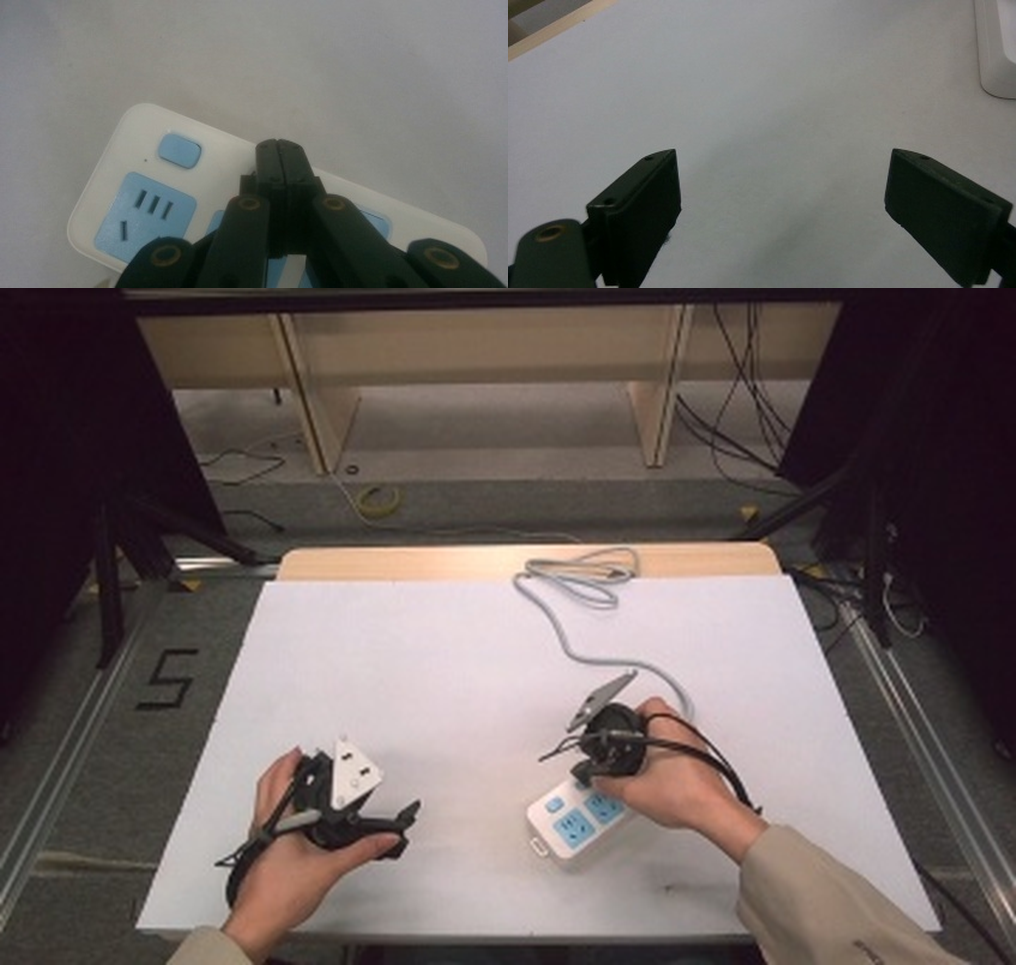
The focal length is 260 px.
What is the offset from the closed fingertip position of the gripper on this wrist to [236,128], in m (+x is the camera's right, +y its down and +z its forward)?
(-0.018, -0.015, 0.035)

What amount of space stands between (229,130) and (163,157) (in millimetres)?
45

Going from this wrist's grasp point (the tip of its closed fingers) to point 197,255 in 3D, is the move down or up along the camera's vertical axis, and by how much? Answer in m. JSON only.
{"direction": "down", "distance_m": 0.019}

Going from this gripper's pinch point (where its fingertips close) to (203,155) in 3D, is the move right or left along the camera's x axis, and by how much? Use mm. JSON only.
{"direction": "left", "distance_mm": 31}

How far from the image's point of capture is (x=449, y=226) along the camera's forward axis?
107 mm

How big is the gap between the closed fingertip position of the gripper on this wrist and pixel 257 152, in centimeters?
0.8

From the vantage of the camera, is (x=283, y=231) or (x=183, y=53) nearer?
(x=283, y=231)

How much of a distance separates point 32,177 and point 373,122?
0.192m

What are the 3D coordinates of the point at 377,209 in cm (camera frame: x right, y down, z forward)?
(5.2, 2.7, 10.8)

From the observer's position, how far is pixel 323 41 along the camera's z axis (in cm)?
15.7

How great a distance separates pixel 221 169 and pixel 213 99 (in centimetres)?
5.4

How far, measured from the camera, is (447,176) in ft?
0.459

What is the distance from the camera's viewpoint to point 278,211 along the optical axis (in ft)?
0.253

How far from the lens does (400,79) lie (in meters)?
0.151

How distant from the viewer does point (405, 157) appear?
142 mm

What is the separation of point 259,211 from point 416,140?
0.390ft

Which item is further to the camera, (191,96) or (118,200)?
(191,96)

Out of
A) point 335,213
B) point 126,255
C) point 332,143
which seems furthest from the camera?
point 332,143

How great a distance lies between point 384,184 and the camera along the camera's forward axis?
0.140 meters

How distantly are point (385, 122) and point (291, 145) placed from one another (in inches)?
3.06

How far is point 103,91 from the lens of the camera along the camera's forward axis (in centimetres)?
15.3

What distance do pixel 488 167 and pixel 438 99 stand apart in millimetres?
44

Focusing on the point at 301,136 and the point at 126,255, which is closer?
the point at 126,255

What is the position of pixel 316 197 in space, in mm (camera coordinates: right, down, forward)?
(18, 15, 74)

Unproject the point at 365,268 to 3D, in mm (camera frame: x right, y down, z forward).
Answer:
(21, 23, 49)

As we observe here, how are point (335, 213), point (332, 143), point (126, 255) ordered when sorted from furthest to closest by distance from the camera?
point (332, 143) > point (126, 255) > point (335, 213)

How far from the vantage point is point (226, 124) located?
0.485ft
